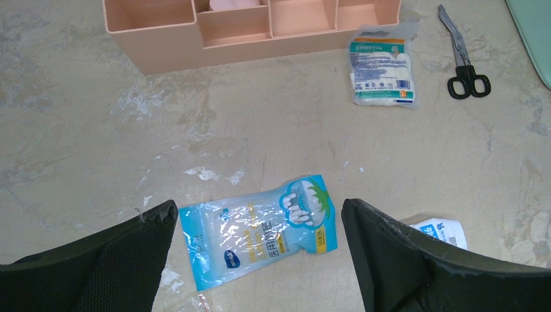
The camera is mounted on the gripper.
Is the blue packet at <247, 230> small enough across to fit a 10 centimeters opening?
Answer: Yes
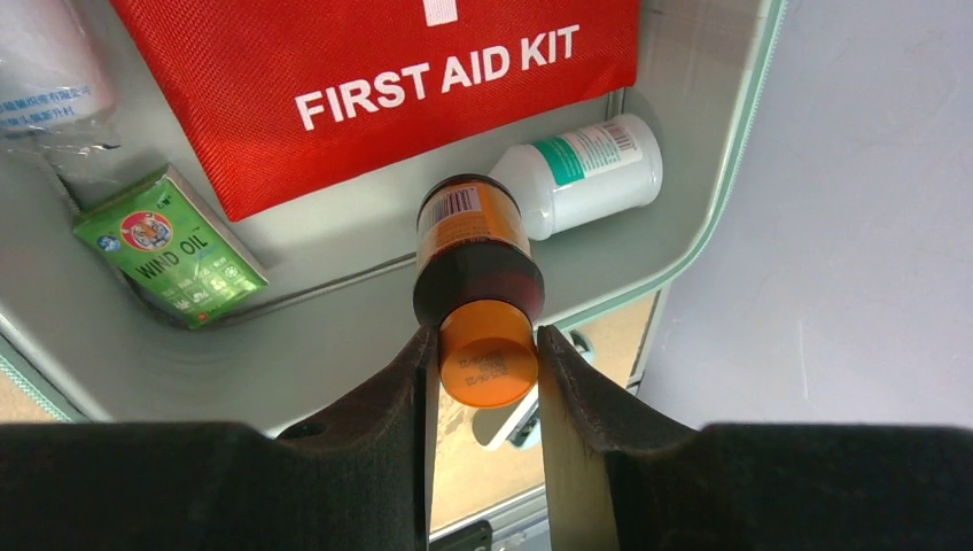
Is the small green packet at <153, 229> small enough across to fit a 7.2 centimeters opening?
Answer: Yes
